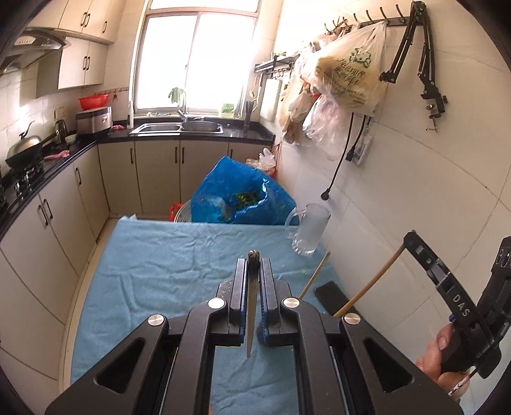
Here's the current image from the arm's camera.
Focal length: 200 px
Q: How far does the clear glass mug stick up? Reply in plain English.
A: It's 14.6 centimeters tall.
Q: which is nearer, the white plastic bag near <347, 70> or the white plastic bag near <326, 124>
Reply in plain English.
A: Pretty sure it's the white plastic bag near <347, 70>.
